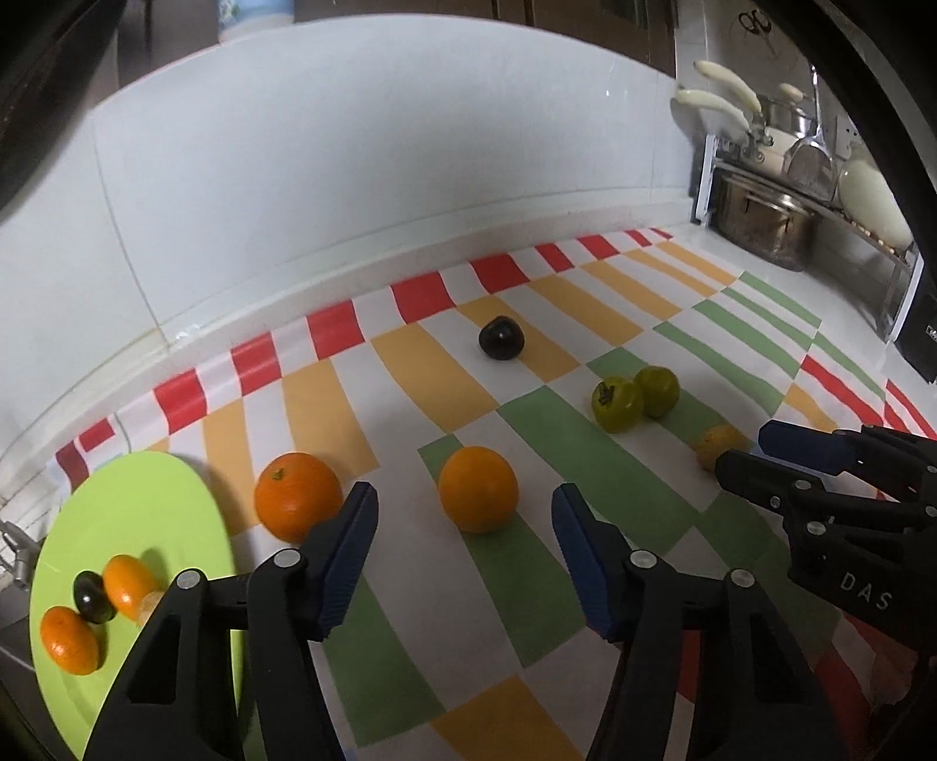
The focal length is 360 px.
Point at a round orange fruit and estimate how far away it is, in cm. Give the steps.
Pixel: (479, 489)
Opposite edges: (461, 448), (495, 531)
Apparent span = √((495 - 461)² + (531 - 448)²) = 90 px
Real span ≈ 3.6 cm
Depth = focal length × real span / apparent span = 360 × 3.6 / 90 = 14.4 cm
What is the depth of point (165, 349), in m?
0.200
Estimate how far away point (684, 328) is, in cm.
24.6
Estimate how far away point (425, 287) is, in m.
0.282
